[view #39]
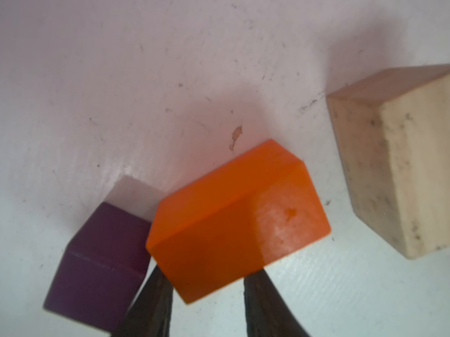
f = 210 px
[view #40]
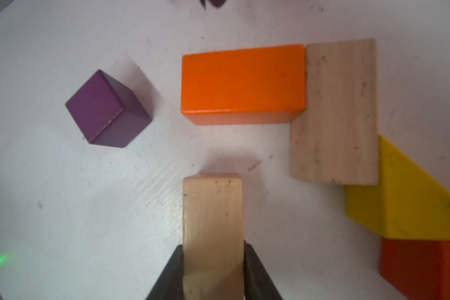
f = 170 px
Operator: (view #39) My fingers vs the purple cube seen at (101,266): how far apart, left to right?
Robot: 1.4 in left
